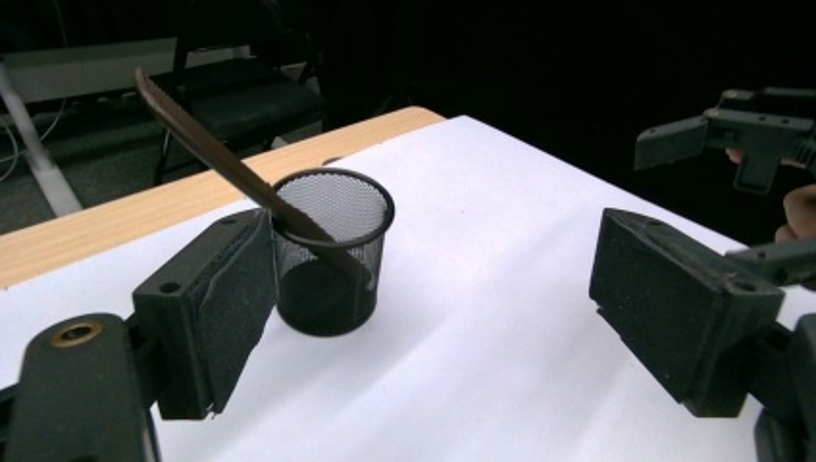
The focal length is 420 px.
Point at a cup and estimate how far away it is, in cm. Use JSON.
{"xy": [328, 268], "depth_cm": 27.6}
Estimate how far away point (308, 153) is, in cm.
56.5
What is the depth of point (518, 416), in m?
0.294
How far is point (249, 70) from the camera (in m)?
1.259
